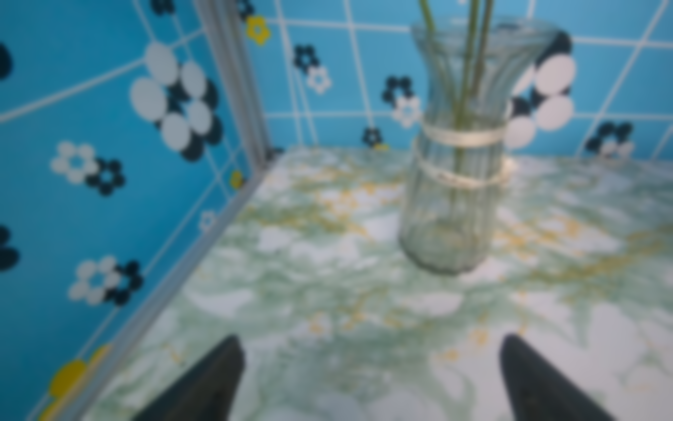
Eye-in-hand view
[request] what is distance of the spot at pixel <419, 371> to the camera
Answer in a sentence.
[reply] The spot at pixel <419, 371> appears at a camera distance of 21.7 cm.
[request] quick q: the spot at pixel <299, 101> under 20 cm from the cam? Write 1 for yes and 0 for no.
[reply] 0
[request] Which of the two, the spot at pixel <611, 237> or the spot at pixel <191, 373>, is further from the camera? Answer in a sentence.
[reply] Comparing how far the spot at pixel <611, 237> and the spot at pixel <191, 373> are from the camera, the farther is the spot at pixel <611, 237>.
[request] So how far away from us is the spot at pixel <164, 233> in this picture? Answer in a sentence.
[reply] The spot at pixel <164, 233> has a depth from the camera of 36.7 cm.
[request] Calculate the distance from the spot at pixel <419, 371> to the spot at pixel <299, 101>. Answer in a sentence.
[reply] In the real scene, the spot at pixel <419, 371> and the spot at pixel <299, 101> are separated by 43.0 cm, point to point.
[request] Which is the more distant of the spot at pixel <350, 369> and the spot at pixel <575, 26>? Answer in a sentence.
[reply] Depth comparison of the spot at pixel <350, 369> and the spot at pixel <575, 26>: the farther is the spot at pixel <575, 26>.
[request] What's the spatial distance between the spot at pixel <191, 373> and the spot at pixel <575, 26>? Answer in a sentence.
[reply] The spot at pixel <191, 373> and the spot at pixel <575, 26> are 52.5 cm apart.
